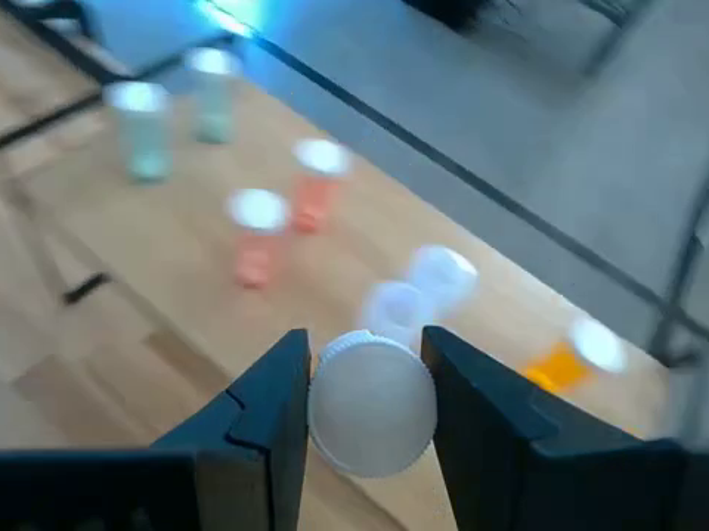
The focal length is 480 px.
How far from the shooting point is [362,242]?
1.085 ft

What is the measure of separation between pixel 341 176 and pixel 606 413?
0.235 metres

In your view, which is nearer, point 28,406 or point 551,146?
point 28,406

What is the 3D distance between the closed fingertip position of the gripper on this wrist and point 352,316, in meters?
0.185

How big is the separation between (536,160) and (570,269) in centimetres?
57.9

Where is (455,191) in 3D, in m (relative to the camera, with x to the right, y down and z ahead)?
(0.398, -0.296, 1.935)

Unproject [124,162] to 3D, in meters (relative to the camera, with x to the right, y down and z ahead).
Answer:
(-0.156, -0.070, 0.315)

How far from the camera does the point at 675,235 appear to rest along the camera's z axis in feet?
6.940

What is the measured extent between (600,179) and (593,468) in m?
2.445

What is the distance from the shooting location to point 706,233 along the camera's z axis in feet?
7.144

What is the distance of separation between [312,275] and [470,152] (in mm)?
1923

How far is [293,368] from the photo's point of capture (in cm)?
8.4

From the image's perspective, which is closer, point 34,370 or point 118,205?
point 118,205

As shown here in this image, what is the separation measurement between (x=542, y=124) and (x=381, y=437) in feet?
8.272

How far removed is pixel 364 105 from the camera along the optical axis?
209.4cm

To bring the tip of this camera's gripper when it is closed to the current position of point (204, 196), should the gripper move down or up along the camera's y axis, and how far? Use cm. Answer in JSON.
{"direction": "up", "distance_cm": 6.5}

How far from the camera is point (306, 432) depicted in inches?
3.60

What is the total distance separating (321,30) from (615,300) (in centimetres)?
179.3

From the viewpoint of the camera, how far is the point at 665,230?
211.8 centimetres

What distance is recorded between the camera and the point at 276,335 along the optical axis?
27.4 cm

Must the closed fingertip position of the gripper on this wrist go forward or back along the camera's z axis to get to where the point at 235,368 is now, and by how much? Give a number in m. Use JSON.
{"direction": "forward", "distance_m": 0.147}

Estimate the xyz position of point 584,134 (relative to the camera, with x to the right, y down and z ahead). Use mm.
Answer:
(1102, -631, 2375)

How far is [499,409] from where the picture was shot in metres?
0.069

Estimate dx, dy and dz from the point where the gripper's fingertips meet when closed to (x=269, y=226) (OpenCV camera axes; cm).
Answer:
(-4.6, -3.8, 12.8)

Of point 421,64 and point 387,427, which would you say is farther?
point 421,64

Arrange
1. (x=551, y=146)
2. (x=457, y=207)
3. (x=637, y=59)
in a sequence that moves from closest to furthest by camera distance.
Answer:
(x=457, y=207)
(x=551, y=146)
(x=637, y=59)

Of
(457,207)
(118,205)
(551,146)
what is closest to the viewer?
(118,205)
